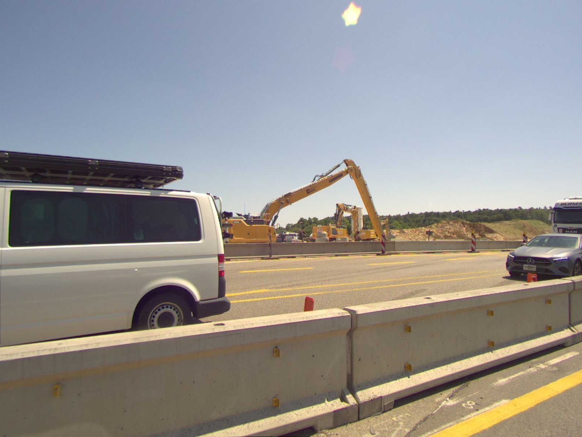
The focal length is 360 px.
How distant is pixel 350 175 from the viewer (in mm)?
31160

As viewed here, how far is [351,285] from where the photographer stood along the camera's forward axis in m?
9.17

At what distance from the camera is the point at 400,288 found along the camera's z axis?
28.9ft

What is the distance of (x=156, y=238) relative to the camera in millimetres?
4285

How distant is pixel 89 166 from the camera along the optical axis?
405 centimetres

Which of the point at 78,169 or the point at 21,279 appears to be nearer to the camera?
the point at 21,279

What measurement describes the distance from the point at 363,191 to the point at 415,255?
1284 cm

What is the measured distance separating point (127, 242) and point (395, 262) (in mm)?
12840

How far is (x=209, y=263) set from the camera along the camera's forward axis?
464 cm

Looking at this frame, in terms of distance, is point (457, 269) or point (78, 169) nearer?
point (78, 169)

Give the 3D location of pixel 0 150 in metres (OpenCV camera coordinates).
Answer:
(-3.00, -0.68, 3.56)

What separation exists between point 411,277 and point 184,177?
825 cm

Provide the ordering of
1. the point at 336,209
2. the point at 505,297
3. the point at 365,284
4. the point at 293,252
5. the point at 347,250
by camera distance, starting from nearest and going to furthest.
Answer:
the point at 505,297, the point at 365,284, the point at 293,252, the point at 347,250, the point at 336,209

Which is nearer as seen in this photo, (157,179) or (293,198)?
(157,179)

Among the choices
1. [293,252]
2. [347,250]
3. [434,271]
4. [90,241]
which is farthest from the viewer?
[347,250]

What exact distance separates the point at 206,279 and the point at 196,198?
1051 millimetres

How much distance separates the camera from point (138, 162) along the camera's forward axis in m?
4.31

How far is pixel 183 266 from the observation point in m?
4.44

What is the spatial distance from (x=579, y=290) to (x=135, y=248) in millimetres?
6207

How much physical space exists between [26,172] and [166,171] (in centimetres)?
158

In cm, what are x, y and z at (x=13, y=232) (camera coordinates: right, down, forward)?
(-284, 14, 352)

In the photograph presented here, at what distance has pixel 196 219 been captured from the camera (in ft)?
15.5

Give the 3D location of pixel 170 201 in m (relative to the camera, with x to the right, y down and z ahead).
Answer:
(-1.59, -0.21, 4.63)
